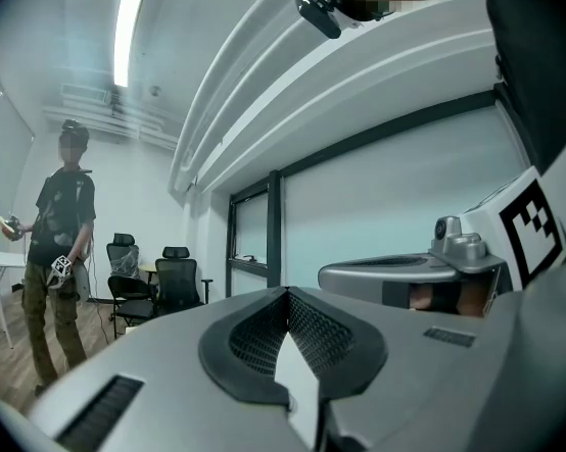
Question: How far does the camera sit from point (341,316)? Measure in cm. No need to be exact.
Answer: That's 7 cm.

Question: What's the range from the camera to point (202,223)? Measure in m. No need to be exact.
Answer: Point (202,223) sits about 2.02 m away.

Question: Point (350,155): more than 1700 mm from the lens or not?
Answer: No

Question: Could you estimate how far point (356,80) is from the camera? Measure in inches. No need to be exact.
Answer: Depth: 21 in.

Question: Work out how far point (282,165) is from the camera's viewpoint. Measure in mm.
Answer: That's 1258 mm.

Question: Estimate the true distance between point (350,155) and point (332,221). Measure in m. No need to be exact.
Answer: Approximately 0.46 m.

